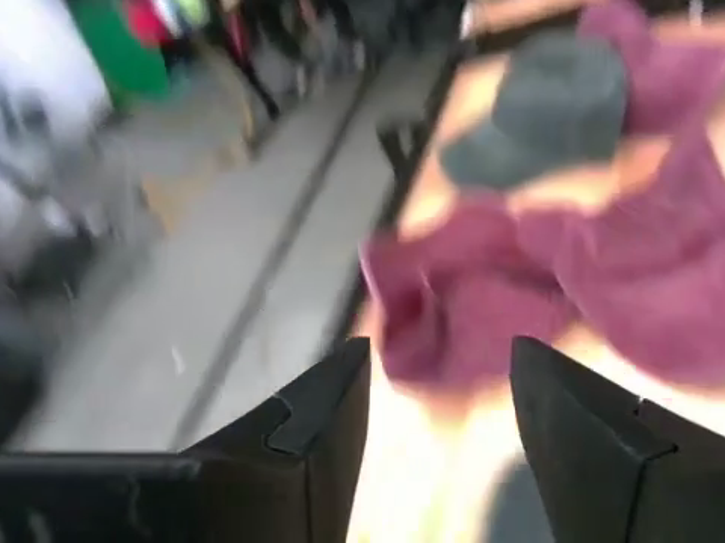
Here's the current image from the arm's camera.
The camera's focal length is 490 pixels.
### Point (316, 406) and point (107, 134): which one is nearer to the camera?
Point (316, 406)

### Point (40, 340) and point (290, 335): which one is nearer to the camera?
Point (290, 335)

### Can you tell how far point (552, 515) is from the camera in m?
~0.08 meters

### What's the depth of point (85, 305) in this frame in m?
~2.85 meters

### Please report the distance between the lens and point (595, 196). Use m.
~0.46 meters

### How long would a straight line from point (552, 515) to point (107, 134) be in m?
~5.23 meters

